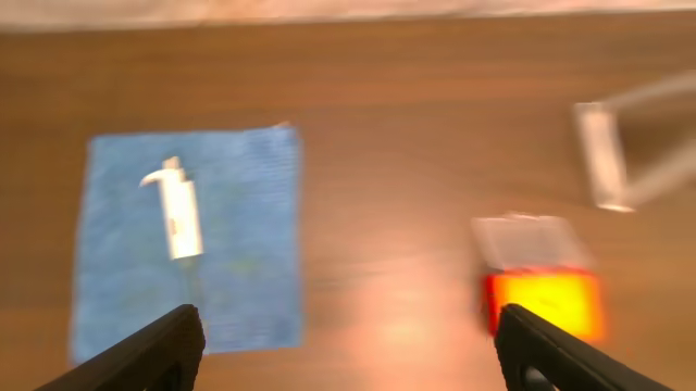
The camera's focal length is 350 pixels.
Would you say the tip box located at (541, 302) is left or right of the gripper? right
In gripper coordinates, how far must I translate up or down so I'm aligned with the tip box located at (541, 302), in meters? 0.243 down
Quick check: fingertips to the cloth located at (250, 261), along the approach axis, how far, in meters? 0.319
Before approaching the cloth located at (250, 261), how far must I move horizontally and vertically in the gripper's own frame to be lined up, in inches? 5.7 to the left; 8.9 down
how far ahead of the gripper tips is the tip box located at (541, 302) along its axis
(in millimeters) 280
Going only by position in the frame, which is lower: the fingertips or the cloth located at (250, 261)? the fingertips
